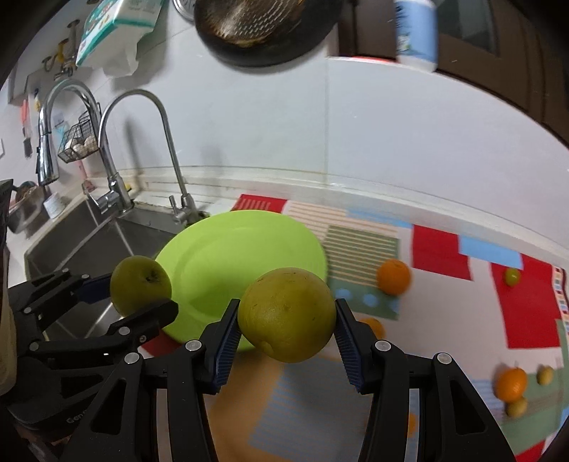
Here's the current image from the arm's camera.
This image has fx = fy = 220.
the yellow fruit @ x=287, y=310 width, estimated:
1.7in.
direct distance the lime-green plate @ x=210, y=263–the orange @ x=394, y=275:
8.7in.
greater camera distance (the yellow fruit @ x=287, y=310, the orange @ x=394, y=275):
The orange.
